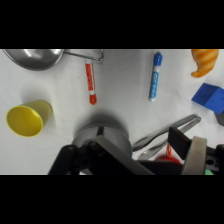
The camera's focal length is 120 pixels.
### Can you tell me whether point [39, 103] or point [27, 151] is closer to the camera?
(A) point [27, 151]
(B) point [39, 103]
B

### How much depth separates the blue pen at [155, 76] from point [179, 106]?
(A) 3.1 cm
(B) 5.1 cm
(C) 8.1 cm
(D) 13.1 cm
B

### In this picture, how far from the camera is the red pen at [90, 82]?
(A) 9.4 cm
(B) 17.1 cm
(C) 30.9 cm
C

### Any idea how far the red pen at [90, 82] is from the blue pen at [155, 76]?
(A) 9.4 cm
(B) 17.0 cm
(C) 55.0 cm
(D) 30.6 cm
B

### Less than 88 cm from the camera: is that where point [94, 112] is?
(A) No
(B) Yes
B

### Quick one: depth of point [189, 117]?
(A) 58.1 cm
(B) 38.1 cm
B

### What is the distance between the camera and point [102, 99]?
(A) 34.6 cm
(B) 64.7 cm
A

